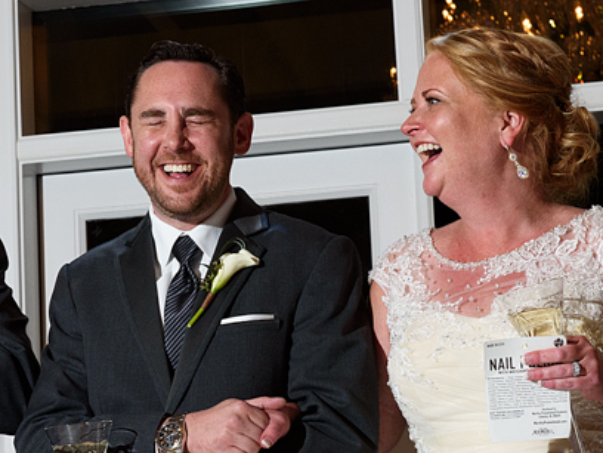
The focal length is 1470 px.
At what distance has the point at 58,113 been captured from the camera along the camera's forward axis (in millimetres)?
4447

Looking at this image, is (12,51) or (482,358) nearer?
(482,358)

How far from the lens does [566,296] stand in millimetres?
2563

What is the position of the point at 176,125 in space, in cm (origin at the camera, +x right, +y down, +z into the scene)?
(-21, -17, 252)

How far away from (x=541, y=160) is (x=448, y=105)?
0.20 m

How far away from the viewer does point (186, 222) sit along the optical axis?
2.56 m

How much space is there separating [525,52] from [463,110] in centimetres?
17

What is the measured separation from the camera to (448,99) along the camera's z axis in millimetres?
2743

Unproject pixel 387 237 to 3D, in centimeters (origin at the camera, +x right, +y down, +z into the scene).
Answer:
(25, 3, 427)

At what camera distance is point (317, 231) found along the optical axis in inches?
102

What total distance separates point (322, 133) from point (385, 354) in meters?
1.54

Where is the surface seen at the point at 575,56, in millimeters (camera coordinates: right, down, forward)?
(773, -480, 4256)

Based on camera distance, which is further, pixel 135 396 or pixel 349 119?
pixel 349 119

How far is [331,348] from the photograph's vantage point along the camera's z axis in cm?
244

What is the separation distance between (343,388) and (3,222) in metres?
2.11

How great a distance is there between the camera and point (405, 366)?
2656mm

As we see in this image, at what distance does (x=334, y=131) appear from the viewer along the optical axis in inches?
166

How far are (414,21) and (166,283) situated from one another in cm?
190

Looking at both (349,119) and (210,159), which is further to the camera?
(349,119)

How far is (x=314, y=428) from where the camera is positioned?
7.77 feet

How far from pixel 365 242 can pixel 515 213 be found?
159 cm
